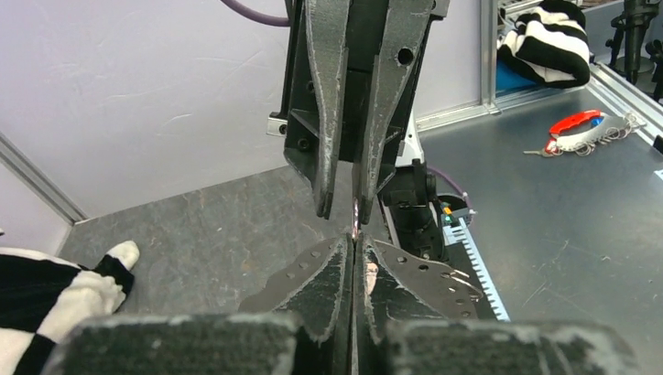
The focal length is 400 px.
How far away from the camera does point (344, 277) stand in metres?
0.100

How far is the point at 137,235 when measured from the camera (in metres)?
0.872

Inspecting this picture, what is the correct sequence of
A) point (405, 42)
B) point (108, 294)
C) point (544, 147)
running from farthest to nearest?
point (544, 147) → point (108, 294) → point (405, 42)

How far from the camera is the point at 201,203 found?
0.897 m

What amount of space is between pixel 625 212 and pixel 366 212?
637 millimetres

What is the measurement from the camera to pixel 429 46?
2.620 ft

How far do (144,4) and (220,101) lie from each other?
216 mm

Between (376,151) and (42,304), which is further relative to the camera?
(42,304)

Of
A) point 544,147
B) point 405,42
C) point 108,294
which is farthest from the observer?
point 544,147

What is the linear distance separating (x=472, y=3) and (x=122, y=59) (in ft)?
2.222

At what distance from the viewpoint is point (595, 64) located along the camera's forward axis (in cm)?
89.3

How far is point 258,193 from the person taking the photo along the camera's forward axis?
0.871m

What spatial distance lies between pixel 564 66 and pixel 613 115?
14.0 cm

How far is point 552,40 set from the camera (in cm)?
79.6

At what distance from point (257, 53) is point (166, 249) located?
1.417ft

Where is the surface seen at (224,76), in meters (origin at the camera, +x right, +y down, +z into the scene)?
(-0.212, -0.223, 0.810)

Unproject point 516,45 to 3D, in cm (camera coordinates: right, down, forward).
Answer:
(39.5, -30.3, 81.5)

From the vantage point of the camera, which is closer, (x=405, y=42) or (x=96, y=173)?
(x=405, y=42)

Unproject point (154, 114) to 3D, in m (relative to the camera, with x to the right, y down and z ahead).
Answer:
(-0.368, -0.152, 0.852)

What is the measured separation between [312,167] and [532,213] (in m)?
0.569

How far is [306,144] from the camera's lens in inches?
8.23

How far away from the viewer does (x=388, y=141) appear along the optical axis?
0.678ft

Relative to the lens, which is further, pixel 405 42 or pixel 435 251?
pixel 435 251
